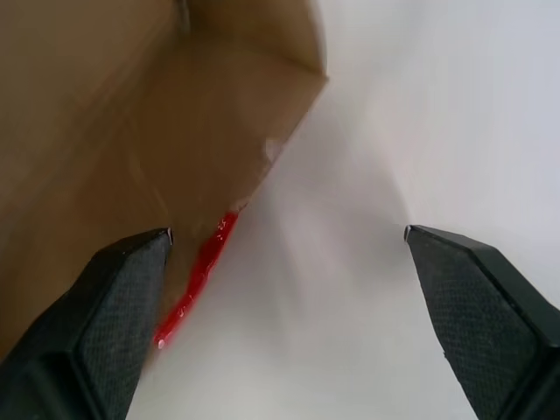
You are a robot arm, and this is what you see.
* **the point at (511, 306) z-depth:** 0.061 metres
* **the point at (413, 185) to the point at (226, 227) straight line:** 0.063 metres
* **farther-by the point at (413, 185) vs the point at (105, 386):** 0.050 metres
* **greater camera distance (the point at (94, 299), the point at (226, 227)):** the point at (226, 227)
